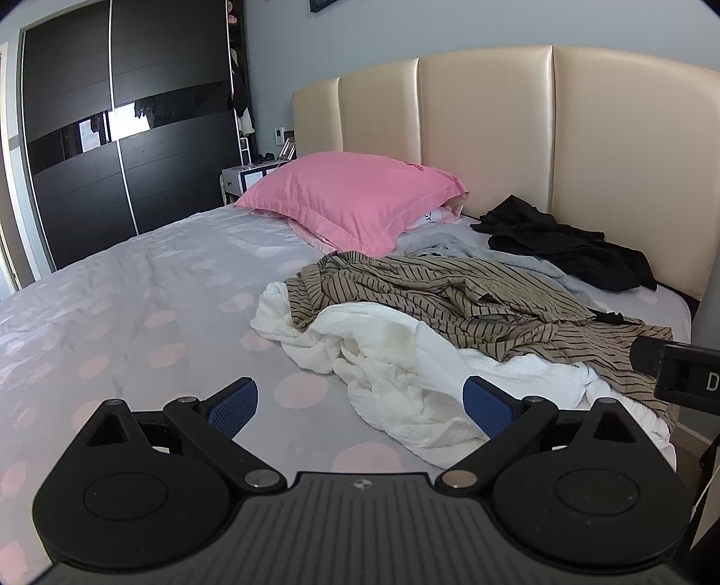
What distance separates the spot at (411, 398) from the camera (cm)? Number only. 35.5
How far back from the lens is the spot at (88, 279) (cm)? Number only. 89.5
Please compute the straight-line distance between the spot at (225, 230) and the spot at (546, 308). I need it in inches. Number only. 42.2
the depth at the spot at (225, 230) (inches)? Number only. 44.8
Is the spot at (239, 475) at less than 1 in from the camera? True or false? false
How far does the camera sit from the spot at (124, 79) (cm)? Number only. 152.2
